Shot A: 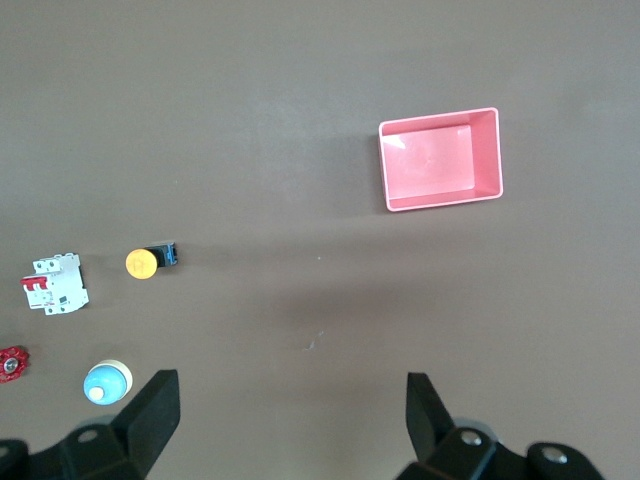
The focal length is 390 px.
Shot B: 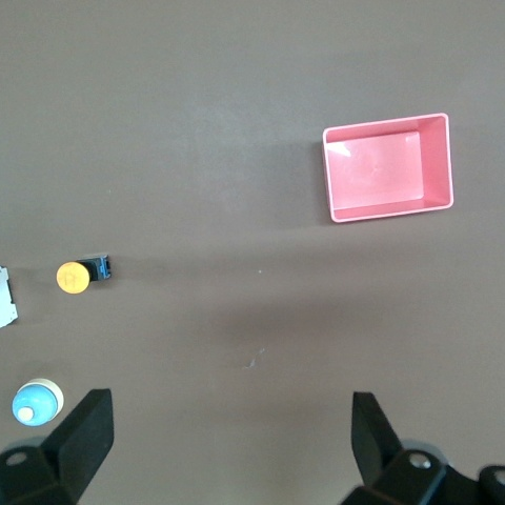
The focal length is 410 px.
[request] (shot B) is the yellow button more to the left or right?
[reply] Left
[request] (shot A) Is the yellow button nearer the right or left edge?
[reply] Left
